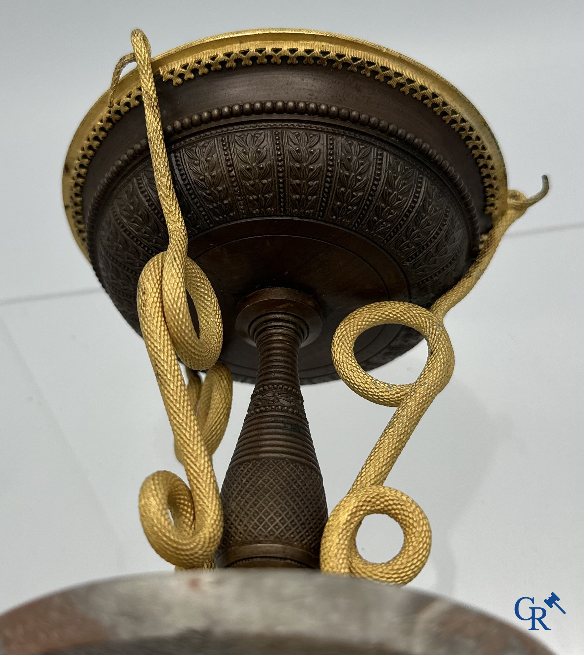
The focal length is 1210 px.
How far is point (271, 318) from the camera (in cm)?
56.2
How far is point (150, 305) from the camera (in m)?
0.500
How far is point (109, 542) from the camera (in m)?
0.731
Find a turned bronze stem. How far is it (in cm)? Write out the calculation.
Position in the image: (274, 446)
Endpoints: (270, 566), (282, 289)
Apparent size = √((282 - 270)² + (566 - 289)²) = 277 px
Real size ≈ 12.0 cm
Depth = focal length · real size / apparent size = 1210 · 12.0 / 277 = 52.4 cm
